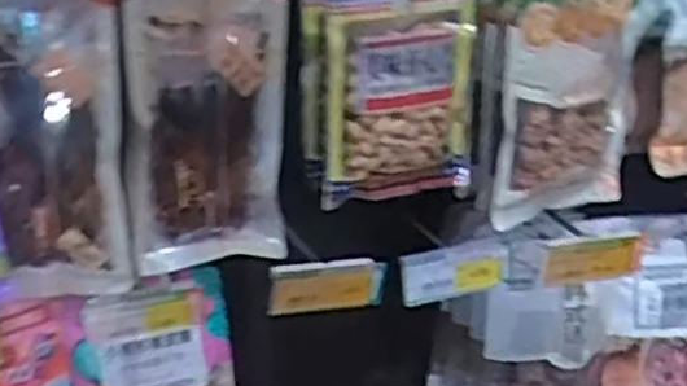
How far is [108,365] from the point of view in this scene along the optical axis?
2.583 feet

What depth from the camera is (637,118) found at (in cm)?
89.3

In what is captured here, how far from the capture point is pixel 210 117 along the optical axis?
76.1 centimetres

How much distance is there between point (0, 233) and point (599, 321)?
569 millimetres

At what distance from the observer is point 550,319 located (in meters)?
0.917

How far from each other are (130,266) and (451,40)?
33.9 centimetres

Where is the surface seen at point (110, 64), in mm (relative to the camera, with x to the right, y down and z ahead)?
(-192, -107, 728)

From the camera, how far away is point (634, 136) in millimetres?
911

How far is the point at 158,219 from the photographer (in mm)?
768

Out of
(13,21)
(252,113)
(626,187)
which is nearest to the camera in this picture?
(13,21)

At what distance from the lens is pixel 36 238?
719 mm

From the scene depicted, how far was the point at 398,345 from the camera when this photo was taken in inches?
45.34

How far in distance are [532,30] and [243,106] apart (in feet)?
0.804

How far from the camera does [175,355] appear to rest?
31.58 inches

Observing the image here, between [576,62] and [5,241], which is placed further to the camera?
[576,62]

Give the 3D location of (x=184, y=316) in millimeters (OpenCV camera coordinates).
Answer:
(-123, 96, 691)

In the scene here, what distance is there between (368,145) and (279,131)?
8.7cm

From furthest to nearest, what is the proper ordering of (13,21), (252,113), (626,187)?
1. (626,187)
2. (252,113)
3. (13,21)

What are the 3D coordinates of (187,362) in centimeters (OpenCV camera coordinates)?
(-14.2, 15.4, 81.0)

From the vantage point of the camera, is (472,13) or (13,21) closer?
(13,21)

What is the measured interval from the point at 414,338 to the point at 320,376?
0.132m

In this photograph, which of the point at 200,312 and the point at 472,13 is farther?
the point at 472,13

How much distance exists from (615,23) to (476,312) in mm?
308
